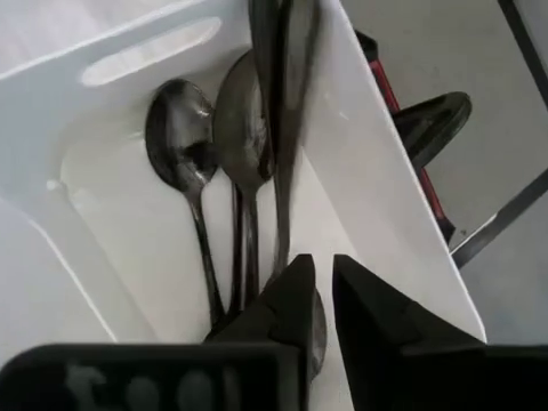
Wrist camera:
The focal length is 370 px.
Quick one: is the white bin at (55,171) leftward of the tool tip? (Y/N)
Y

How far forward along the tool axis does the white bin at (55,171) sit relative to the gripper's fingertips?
About 78 mm, forward only.

